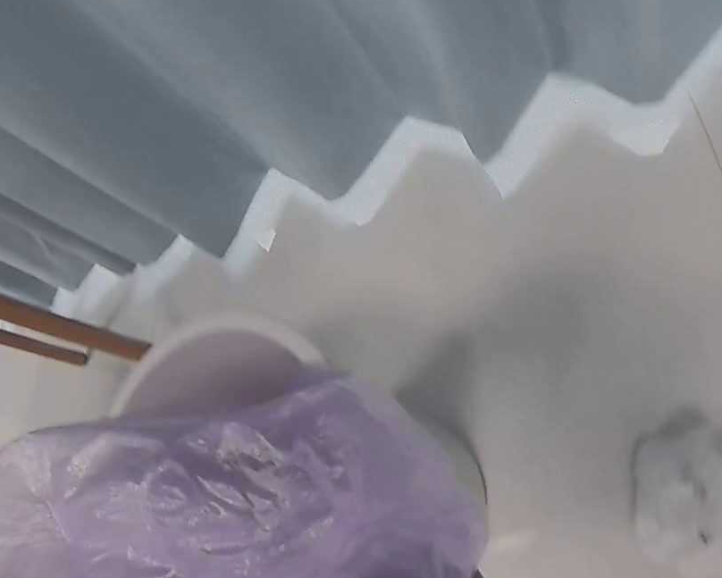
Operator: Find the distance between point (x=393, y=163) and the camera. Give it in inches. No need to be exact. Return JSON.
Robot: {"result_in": 22}
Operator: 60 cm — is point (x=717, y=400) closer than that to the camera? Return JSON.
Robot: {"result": true}
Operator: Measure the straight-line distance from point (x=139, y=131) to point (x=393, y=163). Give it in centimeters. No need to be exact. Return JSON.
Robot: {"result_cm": 30}
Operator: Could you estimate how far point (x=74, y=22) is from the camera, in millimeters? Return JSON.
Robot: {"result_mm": 396}
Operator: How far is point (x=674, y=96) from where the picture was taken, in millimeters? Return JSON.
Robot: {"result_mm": 383}
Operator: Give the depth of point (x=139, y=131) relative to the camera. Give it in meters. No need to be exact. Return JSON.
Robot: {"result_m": 0.49}
